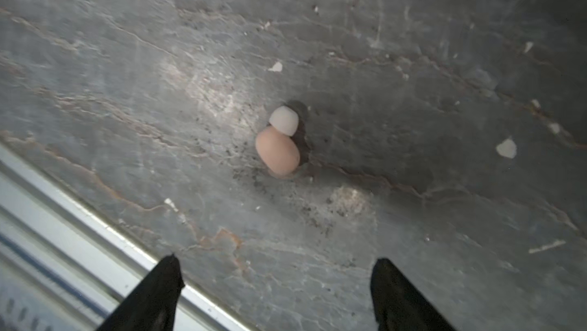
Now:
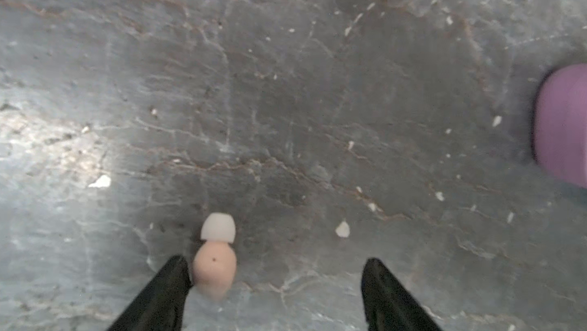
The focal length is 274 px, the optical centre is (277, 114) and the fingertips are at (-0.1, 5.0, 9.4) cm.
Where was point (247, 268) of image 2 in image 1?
[389, 165]
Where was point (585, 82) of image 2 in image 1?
out of view
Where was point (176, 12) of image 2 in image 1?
out of view
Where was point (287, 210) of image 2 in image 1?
[437, 114]
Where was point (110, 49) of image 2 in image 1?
out of view
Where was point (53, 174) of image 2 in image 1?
[247, 58]
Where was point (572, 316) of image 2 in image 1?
out of view
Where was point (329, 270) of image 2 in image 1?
[483, 190]
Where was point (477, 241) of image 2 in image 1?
out of view
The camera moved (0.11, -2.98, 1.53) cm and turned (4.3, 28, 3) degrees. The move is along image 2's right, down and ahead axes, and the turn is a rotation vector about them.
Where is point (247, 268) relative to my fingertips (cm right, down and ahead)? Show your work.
Match in image 1: (389, 165)
Lens distortion: small
With the camera's turn undone = (389, 165) rotated by (-4.3, -28, -3) degrees = (253, 180)
Parallax in y = 180 - 268 = -88 px
Pixels from centre = 180 - 114 = 66 px
Depth = (focal length · move down - pixels from centre · move ahead) / parallax = (274 · (-2.98) - 66 · 1.53) / (-88) = (-816.52 - 100.98) / (-88) = -917.5 / (-88) = 10.4 cm
Right of the camera ≈ -1.1 cm
Down from the camera ≈ 5.5 cm
From the fingertips = (right, down, depth) - fingertips = (-1.1, 5.5, 10.4) - (-0.1, 5.0, 9.4) = (-1.0, 0.5, 1.0) cm
Would closing now pinch that exact spot? maybe
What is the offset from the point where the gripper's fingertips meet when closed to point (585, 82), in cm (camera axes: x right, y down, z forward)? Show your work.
Match in image 1: out of view, so can't triangulate
Depth ≈ 13.0 cm
Right of the camera = (x - centre x) · depth / focal length = (585 - 277) · 13.0 / 274 = 14.6 cm
Down from the camera = (y - centre y) · depth / focal length = (82 - 114) · 13.0 / 274 = -1.5 cm
From the fingertips = (right, down, depth) - fingertips = (14.6, -1.5, 13.0) - (-0.1, 5.0, 9.4) = (14.7, -6.5, 3.6) cm
Would closing now pinch that exact spot? no
